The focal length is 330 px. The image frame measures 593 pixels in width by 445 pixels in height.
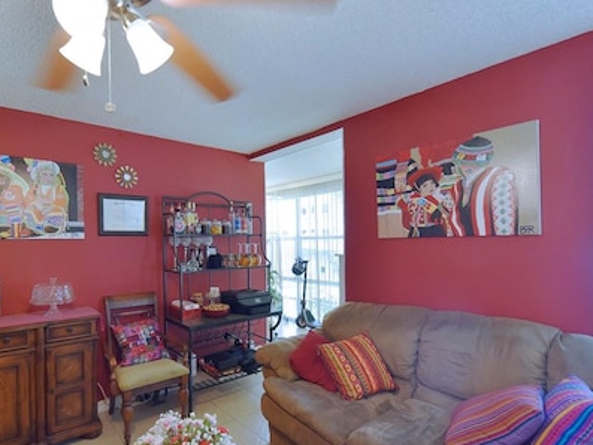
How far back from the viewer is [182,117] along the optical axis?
2.68m

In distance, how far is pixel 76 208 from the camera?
2.51 m

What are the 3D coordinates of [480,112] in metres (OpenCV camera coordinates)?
(1.10, -0.67, 2.42)

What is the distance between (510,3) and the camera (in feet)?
5.79

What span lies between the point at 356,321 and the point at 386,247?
64 cm

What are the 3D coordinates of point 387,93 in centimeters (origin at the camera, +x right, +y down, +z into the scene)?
(60, -91, 265)

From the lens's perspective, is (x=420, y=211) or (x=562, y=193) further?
(x=420, y=211)

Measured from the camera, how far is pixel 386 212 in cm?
280

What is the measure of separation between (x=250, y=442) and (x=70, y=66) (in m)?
2.73

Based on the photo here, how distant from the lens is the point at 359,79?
2.37 metres

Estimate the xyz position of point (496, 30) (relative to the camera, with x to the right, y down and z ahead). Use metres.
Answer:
(0.96, -0.96, 1.99)

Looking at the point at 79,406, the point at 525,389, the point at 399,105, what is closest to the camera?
the point at 525,389

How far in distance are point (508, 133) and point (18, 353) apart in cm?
337

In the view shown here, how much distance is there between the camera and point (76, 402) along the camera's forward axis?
2062 millimetres

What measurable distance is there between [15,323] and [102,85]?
1.68 metres

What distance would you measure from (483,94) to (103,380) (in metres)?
3.57

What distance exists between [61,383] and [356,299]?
93.9 inches

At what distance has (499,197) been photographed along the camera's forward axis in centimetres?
232

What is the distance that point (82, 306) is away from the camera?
2.48m

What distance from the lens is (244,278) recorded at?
3.75m

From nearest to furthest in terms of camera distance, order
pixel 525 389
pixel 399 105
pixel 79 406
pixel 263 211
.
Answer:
1. pixel 525 389
2. pixel 79 406
3. pixel 399 105
4. pixel 263 211

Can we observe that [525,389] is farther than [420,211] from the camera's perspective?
No
